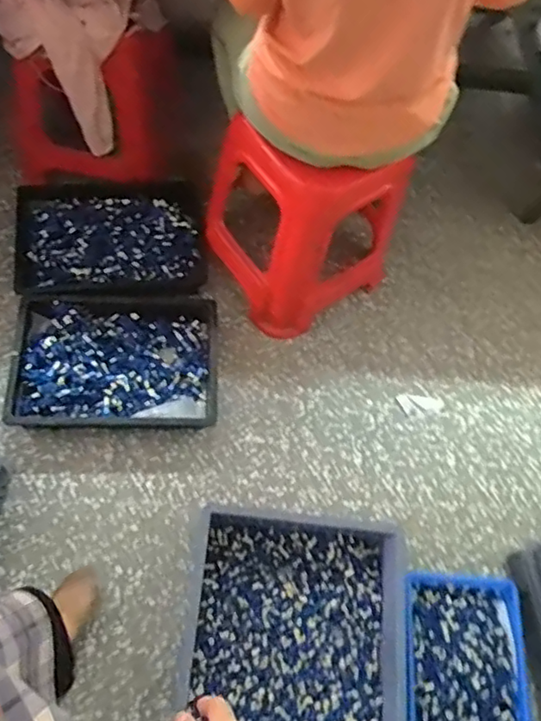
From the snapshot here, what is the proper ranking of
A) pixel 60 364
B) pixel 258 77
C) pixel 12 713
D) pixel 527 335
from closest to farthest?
pixel 12 713, pixel 258 77, pixel 60 364, pixel 527 335

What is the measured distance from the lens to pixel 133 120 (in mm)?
1501

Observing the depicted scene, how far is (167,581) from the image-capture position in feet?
4.106

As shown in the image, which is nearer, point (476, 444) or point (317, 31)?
point (317, 31)

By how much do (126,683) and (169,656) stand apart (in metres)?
0.089

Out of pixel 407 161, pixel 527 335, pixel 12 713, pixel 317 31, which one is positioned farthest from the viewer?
pixel 527 335

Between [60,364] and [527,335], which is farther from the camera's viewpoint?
[527,335]

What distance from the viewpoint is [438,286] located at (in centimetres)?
163.4

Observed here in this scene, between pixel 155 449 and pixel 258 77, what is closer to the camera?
pixel 258 77

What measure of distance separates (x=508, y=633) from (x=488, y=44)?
1.725 metres

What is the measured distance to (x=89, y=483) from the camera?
1.319 m

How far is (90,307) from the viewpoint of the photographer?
1.425 meters

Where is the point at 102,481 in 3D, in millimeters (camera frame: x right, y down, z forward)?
(-355, 254, 1321)

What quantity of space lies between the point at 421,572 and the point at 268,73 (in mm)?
1008

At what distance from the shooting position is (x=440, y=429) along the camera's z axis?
4.789 feet

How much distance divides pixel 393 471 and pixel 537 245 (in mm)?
791

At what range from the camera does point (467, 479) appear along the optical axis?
1.426 meters

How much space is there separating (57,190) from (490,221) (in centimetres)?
117.6

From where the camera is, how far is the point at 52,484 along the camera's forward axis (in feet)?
4.312

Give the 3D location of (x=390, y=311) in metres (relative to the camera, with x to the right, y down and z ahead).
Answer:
(0.307, -0.127, 1.585)

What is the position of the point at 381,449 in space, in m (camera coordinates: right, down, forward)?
(0.253, 0.203, 1.429)

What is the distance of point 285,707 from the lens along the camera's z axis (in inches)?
46.20

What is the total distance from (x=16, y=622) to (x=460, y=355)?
45.84 inches
